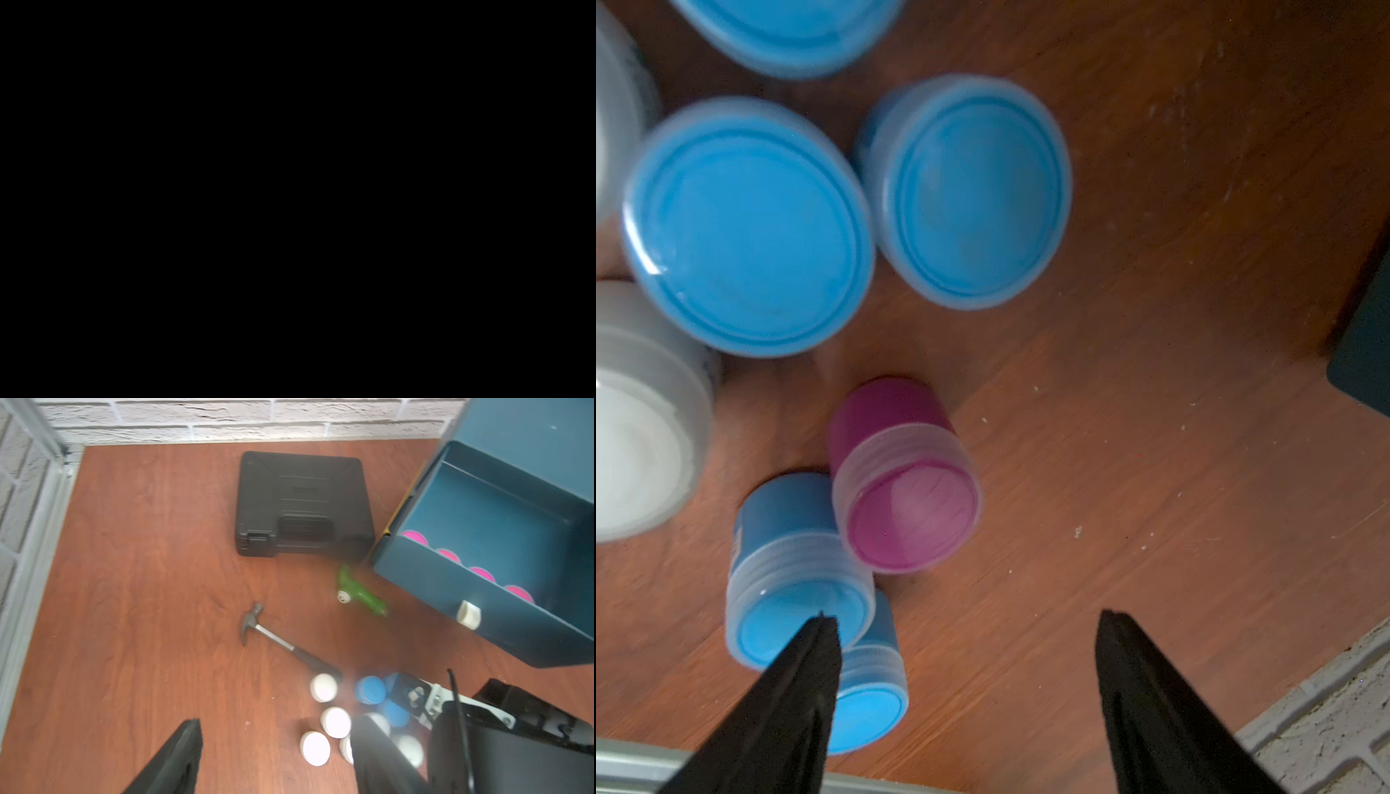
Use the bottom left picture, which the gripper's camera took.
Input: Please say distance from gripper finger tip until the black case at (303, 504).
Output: 37.4 centimetres
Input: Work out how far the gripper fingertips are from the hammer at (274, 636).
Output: 29.4 centimetres
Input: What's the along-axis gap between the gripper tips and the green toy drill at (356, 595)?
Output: 29.9 centimetres
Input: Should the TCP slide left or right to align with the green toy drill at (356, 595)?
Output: Right
